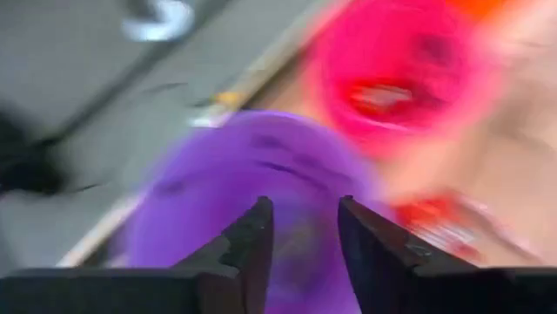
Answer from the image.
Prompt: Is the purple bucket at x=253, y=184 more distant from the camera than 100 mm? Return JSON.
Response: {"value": true}

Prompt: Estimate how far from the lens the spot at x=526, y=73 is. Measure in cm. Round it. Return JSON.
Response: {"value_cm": 35}

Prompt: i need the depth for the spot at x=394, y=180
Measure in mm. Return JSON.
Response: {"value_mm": 317}

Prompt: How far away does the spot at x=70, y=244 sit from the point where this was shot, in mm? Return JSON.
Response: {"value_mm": 1189}

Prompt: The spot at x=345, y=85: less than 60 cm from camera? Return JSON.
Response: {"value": true}

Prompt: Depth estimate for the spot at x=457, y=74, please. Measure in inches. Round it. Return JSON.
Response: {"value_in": 10}

